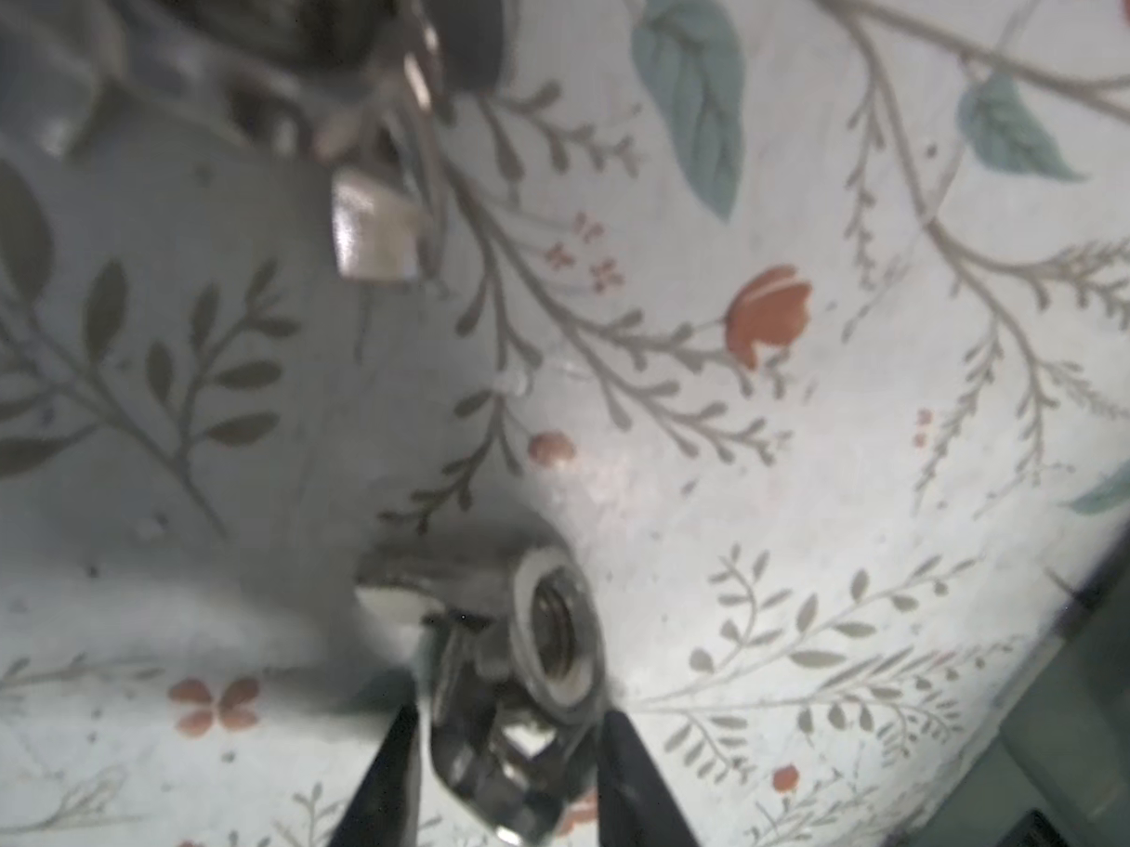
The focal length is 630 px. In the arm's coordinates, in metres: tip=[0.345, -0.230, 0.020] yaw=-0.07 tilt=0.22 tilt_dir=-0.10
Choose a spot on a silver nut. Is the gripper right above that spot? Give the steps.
Silver nut: pixel (522, 683)
Spot straight below the gripper: (503, 755)
Gap right in the image ≈ 0.000 m
Gap up in the image ≈ 0.024 m
Image right, in the arm's axes = (cos(yaw), sin(yaw)) = (cos(-0.07), sin(-0.07)) = (0.998, -0.070)
Image up, in the arm's axes = (-sin(yaw), cos(yaw)) = (0.070, 0.998)
Move = gap right * image right + gap up * image up = 0.000 * (0.998, -0.070) + 0.024 * (0.070, 0.998) = (0.002, 0.024) m
New position = tip + move = (0.345, -0.230) + (0.002, 0.024) = (0.347, -0.206) m
Distance to move = sqrt(0.002^2 + 0.024^2) = 0.024 m
Lined up (within 0.02 m)? 0.024 >= 0.02, so no
